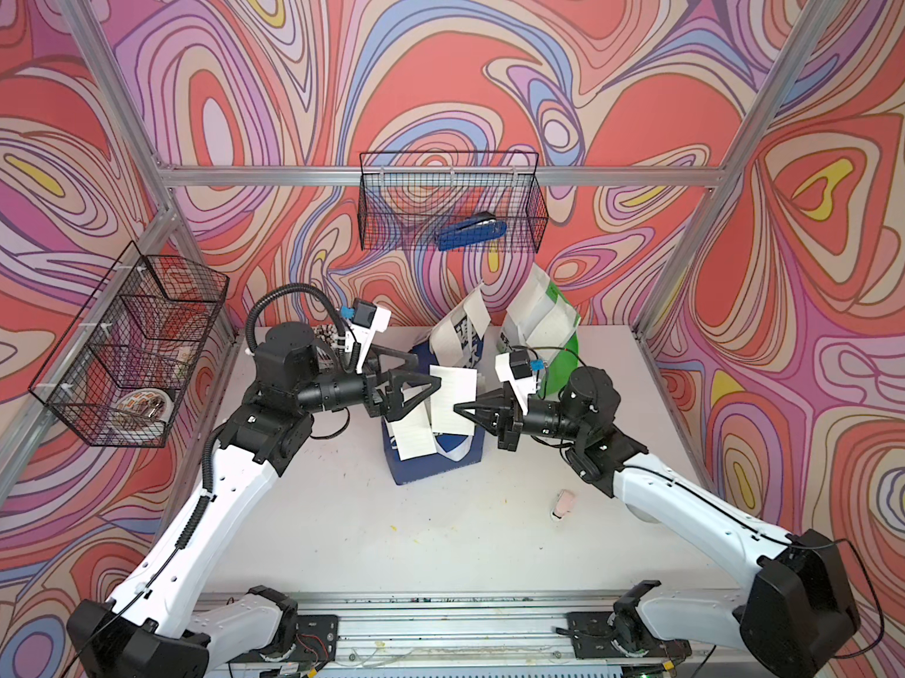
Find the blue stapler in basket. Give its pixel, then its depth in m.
(484, 225), 0.902 m
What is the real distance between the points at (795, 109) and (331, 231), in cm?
92.3
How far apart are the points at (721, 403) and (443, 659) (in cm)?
78.0
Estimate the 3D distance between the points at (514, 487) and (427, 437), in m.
0.267
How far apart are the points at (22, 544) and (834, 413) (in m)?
1.239
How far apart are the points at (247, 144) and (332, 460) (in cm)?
69.0
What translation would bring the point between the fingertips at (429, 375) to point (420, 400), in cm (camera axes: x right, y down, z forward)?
-1.3, 3.2, -5.3
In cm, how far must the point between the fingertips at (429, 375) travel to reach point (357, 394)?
11.0
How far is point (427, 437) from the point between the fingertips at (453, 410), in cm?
14.2
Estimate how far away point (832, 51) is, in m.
0.697
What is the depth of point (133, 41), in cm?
73.5
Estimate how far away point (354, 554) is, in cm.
84.9
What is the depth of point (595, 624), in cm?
75.8
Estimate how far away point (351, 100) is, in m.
0.825
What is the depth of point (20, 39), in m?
0.610
